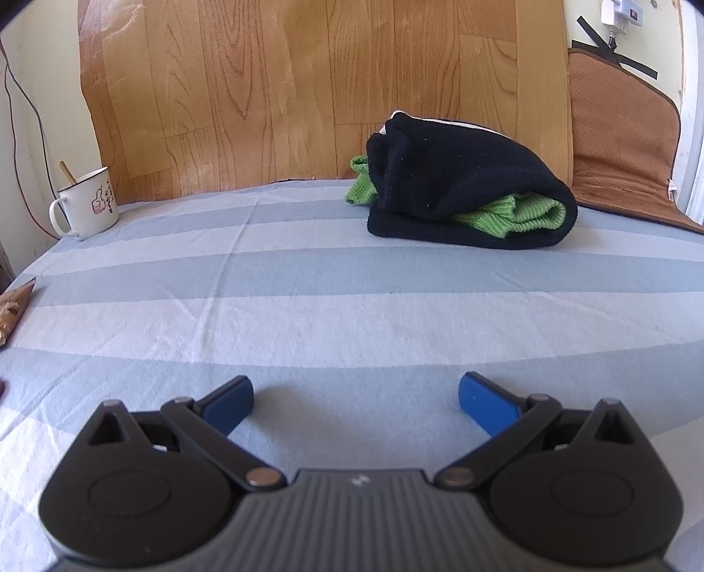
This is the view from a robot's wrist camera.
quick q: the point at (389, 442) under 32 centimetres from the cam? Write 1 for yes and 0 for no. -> 1
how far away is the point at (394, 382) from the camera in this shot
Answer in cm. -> 15.5 centimetres.
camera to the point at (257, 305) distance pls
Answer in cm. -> 20.6 centimetres.
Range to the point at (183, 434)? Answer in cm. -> 7.2 centimetres.
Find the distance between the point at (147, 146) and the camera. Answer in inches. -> 15.7 inches.
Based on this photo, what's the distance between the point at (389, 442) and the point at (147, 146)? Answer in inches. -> 21.3 inches.
